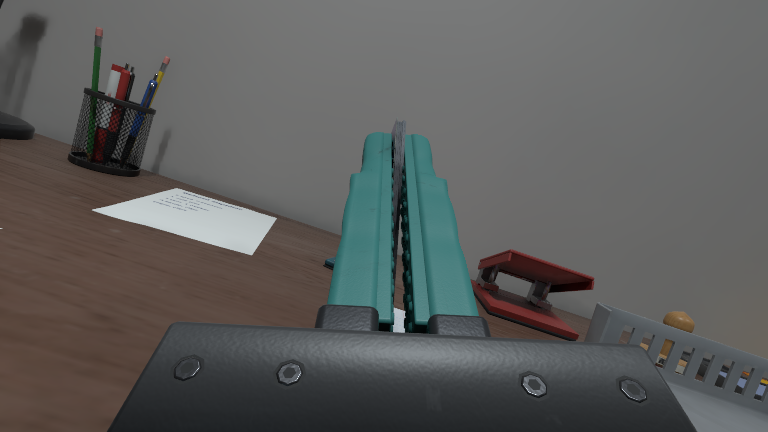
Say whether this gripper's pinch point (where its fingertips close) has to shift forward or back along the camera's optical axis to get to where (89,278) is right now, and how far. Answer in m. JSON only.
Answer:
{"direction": "forward", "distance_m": 0.070}

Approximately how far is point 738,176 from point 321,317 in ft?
2.732

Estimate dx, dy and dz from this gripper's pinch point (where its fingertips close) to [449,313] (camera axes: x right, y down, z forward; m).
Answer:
(0.009, 0.049, -0.085)

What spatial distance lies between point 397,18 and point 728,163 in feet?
1.971

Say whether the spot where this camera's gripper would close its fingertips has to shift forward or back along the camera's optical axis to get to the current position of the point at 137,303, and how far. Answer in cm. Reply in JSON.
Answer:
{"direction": "forward", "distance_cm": 6.1}

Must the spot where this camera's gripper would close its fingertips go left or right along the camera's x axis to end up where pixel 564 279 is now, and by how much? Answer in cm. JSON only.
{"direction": "right", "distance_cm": 23.3}

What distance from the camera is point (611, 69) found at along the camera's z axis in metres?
0.613

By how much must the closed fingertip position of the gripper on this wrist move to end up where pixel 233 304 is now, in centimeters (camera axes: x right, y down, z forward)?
(-11.1, 9.1, 10.1)

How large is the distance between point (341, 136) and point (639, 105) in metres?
0.492

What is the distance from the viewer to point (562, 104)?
0.620 metres

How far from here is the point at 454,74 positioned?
0.612 m

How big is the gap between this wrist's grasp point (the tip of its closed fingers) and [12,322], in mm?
196

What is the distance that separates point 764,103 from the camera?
622 millimetres

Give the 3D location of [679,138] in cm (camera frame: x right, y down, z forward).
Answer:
(49.1, -12.9, 62.8)

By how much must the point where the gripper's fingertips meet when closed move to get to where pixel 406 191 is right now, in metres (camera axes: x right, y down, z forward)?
(0.002, 0.020, -0.042)

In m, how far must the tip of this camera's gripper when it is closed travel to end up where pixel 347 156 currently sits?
0.472

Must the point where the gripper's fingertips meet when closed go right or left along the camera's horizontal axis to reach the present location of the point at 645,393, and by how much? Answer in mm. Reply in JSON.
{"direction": "right", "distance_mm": 34}

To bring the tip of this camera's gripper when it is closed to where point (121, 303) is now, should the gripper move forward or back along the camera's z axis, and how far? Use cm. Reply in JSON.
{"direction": "forward", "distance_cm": 5.6}

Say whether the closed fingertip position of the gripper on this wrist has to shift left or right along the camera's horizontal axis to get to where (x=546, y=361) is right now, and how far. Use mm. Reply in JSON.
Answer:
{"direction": "right", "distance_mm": 21}

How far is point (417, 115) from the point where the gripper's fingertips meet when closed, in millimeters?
477
